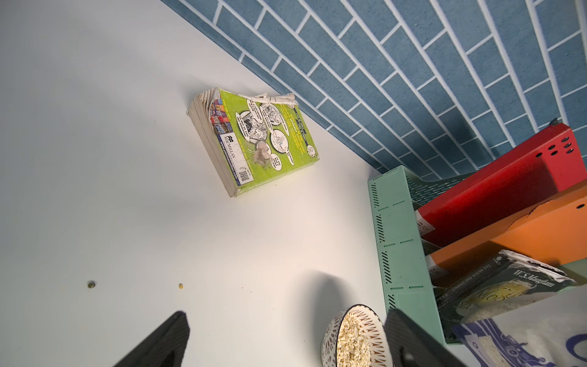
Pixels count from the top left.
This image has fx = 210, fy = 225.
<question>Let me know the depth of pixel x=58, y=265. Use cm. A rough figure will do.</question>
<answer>~16 centimeters</answer>
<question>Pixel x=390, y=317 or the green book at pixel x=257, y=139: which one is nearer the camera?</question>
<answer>pixel x=390, y=317</answer>
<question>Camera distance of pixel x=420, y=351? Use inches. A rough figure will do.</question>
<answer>~3 inches</answer>
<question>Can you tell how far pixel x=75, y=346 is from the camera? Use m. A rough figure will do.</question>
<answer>~0.15 meters</answer>
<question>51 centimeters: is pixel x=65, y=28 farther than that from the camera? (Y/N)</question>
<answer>N</answer>
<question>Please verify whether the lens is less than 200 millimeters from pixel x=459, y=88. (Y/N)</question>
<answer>N</answer>
